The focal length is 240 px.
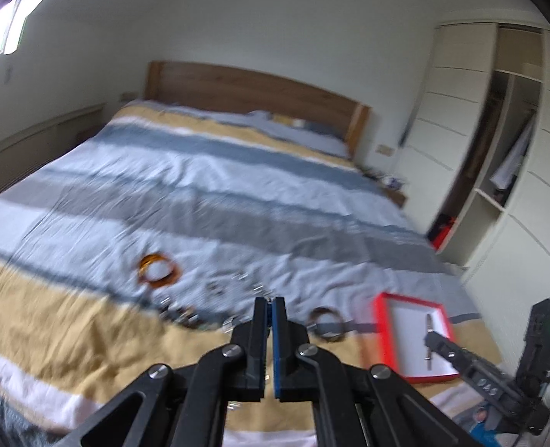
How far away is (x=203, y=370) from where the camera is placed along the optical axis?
0.06 m

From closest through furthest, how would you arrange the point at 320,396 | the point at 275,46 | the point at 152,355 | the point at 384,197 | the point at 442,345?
1. the point at 320,396
2. the point at 442,345
3. the point at 152,355
4. the point at 384,197
5. the point at 275,46

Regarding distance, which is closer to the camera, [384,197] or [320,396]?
[320,396]

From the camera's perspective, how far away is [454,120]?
1.31 meters

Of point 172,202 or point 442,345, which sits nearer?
point 442,345

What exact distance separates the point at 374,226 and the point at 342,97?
4.526 feet

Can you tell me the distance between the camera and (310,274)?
511mm

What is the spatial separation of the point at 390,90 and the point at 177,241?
2.14 m

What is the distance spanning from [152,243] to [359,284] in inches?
18.59

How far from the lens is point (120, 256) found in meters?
0.39

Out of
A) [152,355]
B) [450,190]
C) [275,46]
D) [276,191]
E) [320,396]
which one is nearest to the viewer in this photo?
[320,396]

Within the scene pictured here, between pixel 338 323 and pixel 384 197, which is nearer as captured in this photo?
pixel 338 323

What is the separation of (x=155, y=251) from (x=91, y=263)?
0.14 meters

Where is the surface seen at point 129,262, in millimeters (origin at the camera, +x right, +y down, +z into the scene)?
(-277, 69, 383)

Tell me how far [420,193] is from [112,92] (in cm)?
277.2

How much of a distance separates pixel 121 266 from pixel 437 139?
6.962ft

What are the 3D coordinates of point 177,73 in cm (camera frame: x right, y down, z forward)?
(-75.5, -121.1, 148.7)

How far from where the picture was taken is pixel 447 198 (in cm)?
139.6

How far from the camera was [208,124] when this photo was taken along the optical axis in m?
1.37

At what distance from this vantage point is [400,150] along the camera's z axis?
2002mm

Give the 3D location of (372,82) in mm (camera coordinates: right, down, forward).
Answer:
(842, -1242, 1661)

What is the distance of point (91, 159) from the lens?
0.71 metres

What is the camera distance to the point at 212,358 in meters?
0.07
